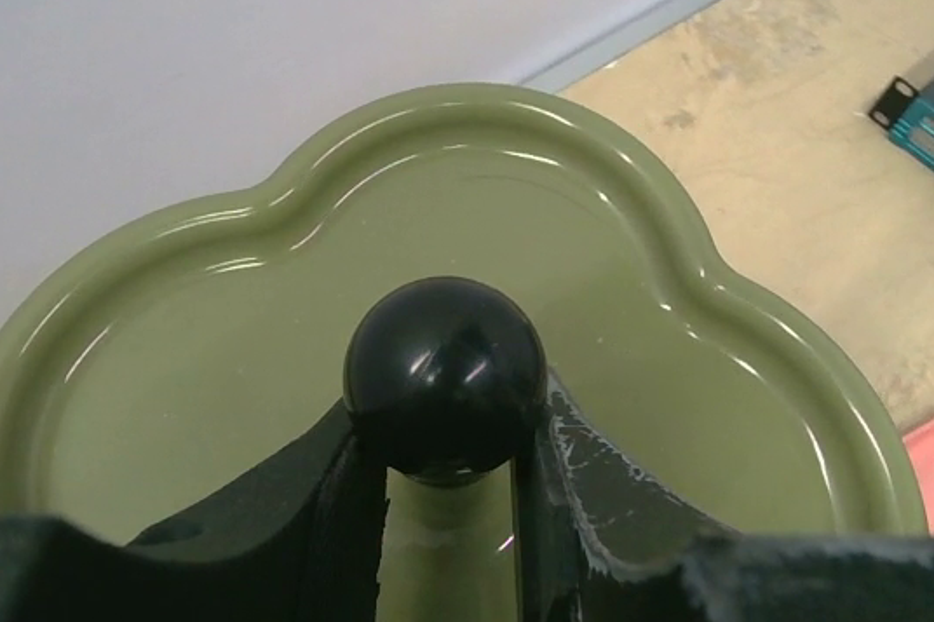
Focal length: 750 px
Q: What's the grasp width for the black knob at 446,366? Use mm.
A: It's about 29 millimetres across.
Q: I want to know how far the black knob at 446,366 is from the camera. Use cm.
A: Roughly 10.2 centimetres.
